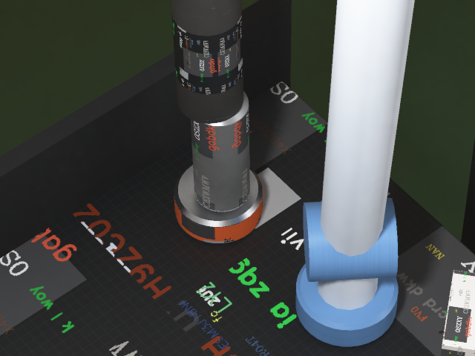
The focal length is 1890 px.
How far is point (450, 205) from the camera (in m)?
2.752
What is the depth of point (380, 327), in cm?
172.2
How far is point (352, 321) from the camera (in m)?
1.708
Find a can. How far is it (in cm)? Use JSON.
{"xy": [222, 161], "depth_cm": 172.2}
